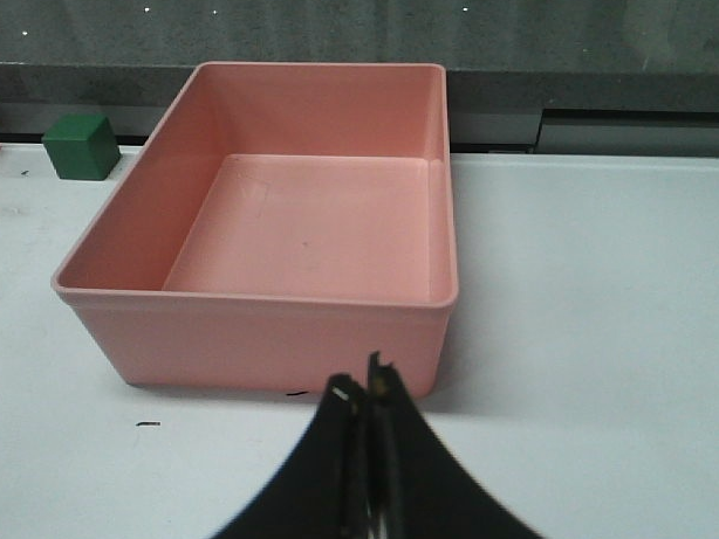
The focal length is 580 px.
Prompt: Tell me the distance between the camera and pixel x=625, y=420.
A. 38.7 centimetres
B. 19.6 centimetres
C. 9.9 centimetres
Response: A

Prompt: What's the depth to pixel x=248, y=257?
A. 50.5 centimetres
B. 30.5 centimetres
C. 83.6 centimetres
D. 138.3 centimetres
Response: A

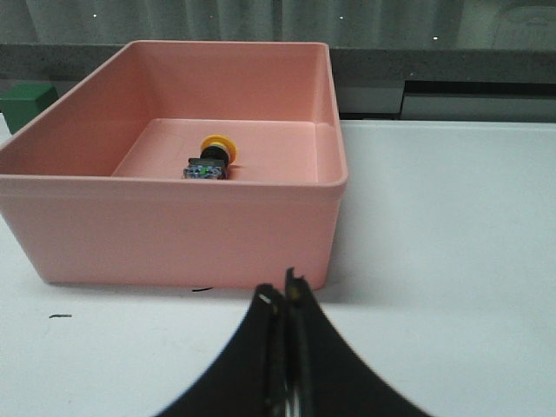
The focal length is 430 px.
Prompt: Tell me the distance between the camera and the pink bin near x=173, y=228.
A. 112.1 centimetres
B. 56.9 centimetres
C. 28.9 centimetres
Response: C

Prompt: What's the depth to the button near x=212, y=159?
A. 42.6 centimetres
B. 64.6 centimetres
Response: A

